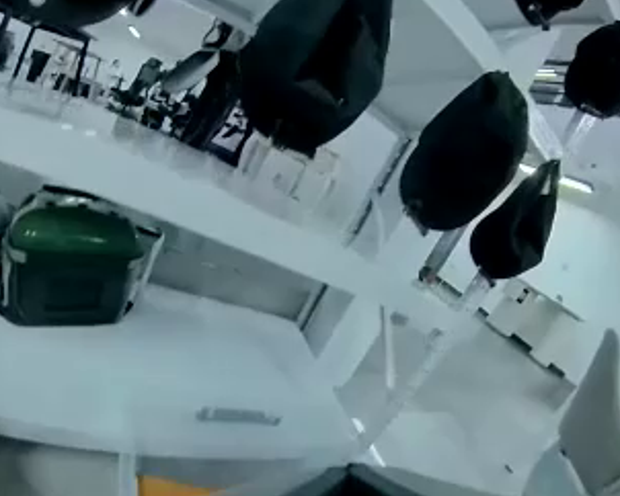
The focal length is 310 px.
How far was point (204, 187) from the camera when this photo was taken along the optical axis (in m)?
0.371

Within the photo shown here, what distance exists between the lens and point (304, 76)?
29.2cm

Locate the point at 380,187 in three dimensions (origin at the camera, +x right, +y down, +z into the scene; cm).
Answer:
(25.0, -22.2, 110.7)

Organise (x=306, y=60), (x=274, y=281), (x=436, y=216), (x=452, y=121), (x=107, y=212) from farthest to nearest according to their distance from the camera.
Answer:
(x=274, y=281) → (x=107, y=212) → (x=436, y=216) → (x=452, y=121) → (x=306, y=60)

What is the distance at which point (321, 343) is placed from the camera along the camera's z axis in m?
1.129

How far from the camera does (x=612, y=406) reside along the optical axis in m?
0.350

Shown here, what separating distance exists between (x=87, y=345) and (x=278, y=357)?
525 mm

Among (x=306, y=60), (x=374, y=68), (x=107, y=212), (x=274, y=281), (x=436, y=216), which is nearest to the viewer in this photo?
(x=306, y=60)

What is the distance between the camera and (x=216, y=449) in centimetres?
51.9

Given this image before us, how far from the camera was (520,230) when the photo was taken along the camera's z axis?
20.91 inches

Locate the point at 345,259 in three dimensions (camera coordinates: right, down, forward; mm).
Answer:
(55, 16, 474)

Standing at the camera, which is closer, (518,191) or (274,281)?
(518,191)

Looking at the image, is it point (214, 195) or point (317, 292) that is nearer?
point (214, 195)

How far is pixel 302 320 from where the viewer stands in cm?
119.5

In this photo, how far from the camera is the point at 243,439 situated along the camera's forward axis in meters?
0.546

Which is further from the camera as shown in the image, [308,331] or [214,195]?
[308,331]

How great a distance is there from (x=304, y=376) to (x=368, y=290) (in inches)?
19.57

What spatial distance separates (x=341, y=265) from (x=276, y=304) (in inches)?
29.00

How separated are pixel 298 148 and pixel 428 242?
0.830 metres

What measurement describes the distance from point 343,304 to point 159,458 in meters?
0.777

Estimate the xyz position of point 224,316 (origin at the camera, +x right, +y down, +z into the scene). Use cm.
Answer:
(-28.4, 22.0, 99.2)

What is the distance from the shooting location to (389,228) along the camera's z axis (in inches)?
40.58

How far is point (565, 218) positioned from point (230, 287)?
4.423 metres
